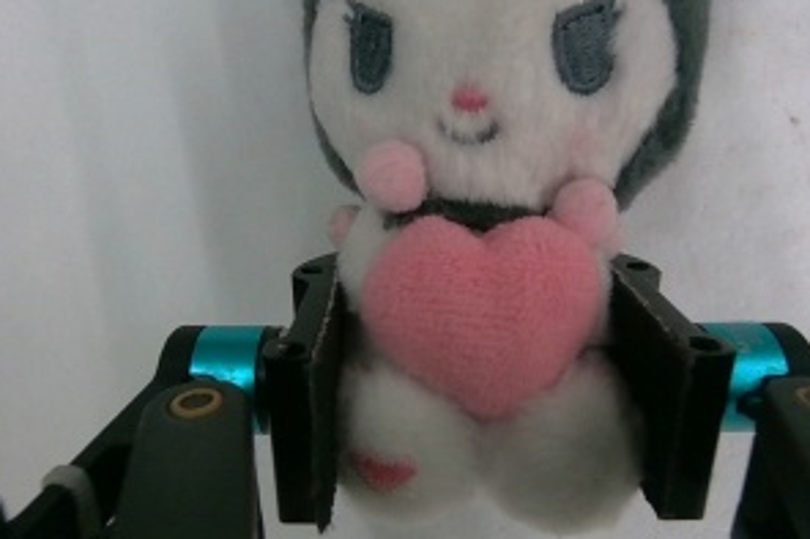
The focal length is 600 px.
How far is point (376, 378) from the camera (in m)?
0.077
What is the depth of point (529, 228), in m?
0.072
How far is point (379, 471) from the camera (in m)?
0.077
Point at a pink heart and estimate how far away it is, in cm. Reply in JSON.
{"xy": [480, 318], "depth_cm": 7.0}
